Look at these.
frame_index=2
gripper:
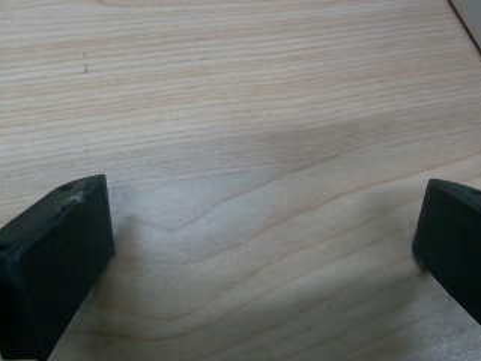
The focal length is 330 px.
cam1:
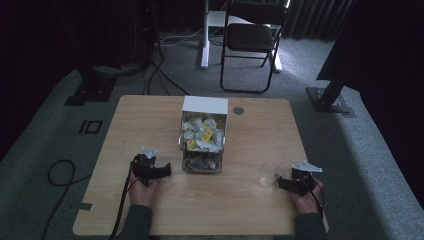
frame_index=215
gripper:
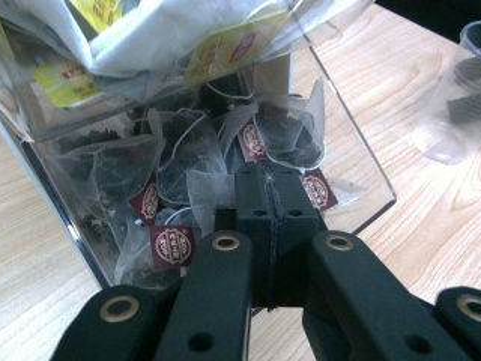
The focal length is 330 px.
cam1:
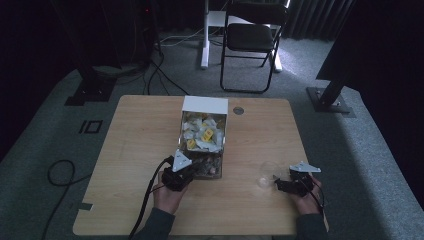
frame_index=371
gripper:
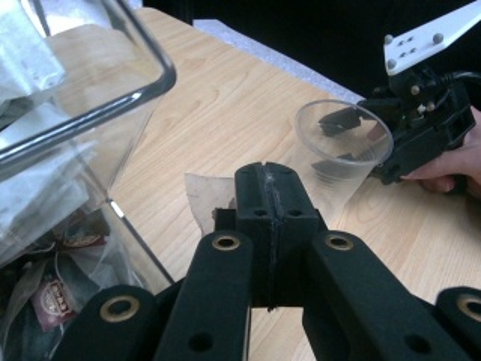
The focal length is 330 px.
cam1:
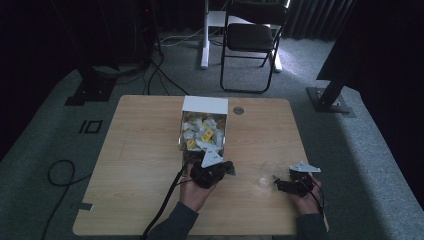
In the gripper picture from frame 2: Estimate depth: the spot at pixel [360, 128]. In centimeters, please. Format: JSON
{"answer_cm": 11.6}
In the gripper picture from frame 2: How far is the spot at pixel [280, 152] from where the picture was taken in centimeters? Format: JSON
{"answer_cm": 11.1}
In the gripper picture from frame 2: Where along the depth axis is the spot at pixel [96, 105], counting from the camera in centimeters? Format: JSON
{"answer_cm": 11.8}
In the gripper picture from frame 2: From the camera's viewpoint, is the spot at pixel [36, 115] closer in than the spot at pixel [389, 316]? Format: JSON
{"answer": false}
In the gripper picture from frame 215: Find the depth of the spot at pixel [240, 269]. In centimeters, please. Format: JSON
{"answer_cm": 6.6}
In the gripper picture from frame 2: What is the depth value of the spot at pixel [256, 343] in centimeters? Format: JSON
{"answer_cm": 8.6}
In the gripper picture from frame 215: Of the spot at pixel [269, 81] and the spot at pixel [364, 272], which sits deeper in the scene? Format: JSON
{"answer": "spot at pixel [269, 81]"}
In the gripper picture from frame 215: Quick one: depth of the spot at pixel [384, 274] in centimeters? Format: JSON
{"answer_cm": 6.4}
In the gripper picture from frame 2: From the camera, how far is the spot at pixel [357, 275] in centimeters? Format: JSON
{"answer_cm": 9.4}
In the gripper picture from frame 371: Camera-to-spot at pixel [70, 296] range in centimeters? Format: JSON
{"answer_cm": 14.5}
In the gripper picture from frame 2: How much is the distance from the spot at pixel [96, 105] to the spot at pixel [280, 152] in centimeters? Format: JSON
{"answer_cm": 6.9}
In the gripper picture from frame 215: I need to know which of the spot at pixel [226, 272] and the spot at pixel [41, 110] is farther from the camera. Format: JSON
{"answer": "spot at pixel [41, 110]"}
